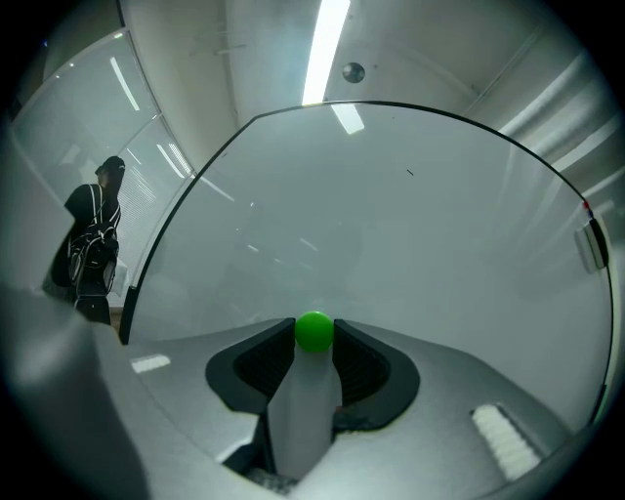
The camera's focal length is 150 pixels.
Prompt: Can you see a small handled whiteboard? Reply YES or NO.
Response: NO

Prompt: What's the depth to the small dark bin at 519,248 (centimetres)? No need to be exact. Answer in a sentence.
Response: This image doesn't seem to have a small dark bin in it.

